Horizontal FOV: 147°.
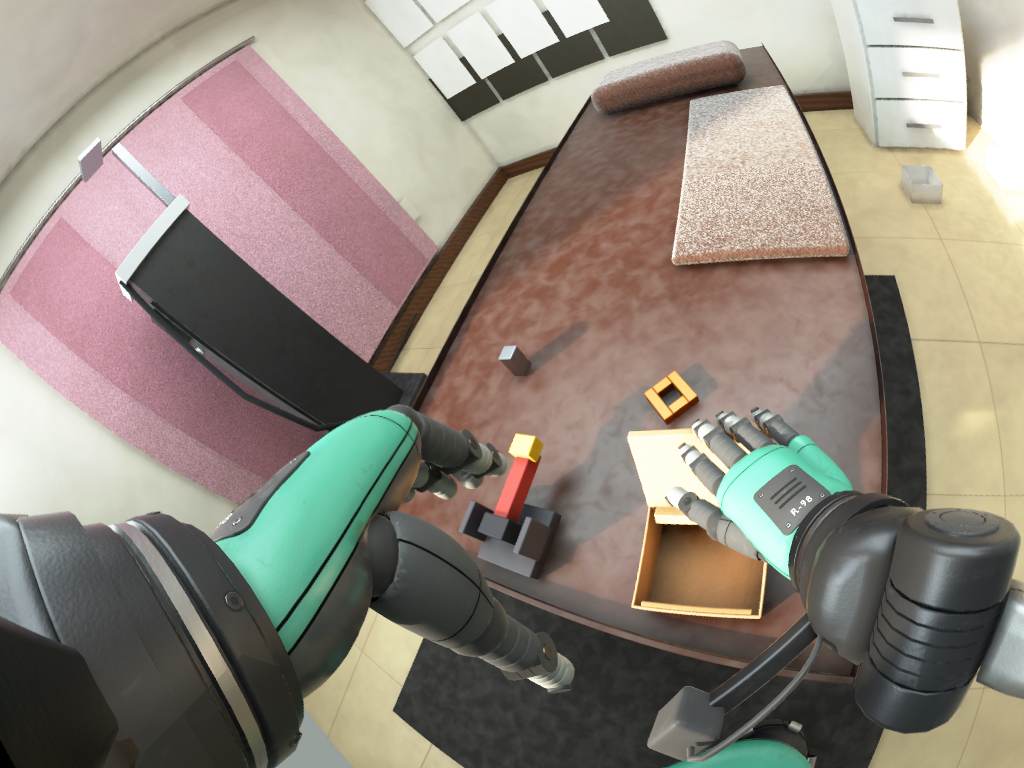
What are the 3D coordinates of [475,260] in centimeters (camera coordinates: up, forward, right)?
(88.0, 275.4, -26.0)

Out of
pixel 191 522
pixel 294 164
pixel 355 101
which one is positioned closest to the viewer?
pixel 191 522

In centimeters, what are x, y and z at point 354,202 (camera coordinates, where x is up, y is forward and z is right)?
(115.0, 222.5, -99.8)

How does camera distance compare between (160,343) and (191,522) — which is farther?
(191,522)

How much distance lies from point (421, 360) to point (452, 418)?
1667 mm

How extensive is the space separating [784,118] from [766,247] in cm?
55.5

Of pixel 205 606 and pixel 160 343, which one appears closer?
pixel 205 606

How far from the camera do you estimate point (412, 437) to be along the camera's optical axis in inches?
4.95

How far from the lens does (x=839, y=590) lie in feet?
0.324

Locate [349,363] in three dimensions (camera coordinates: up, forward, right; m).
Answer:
(0.090, 1.663, -0.715)

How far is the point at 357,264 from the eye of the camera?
2289 millimetres

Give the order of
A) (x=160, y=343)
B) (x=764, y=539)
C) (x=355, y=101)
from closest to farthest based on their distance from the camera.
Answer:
(x=764, y=539) → (x=160, y=343) → (x=355, y=101)

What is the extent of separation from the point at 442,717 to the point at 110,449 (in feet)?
6.337

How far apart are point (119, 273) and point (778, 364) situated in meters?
1.795

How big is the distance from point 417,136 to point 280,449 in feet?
8.018

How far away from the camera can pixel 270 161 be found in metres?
1.753

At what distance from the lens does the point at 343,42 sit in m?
1.994

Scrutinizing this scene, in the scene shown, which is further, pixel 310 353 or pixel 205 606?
pixel 310 353

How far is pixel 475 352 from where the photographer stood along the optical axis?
884mm

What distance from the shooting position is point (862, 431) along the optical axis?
0.366 m

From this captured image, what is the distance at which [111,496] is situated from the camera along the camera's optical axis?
121.5 centimetres

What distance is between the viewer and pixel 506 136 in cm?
301.9

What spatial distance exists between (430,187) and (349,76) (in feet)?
3.621
